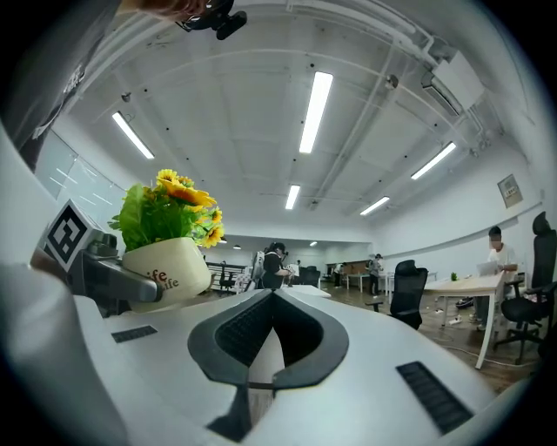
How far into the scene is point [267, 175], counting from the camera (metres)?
3.71 m.

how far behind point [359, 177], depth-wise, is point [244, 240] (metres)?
2.73 m.

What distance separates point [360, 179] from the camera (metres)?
3.29 m.

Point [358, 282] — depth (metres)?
5.20 m.

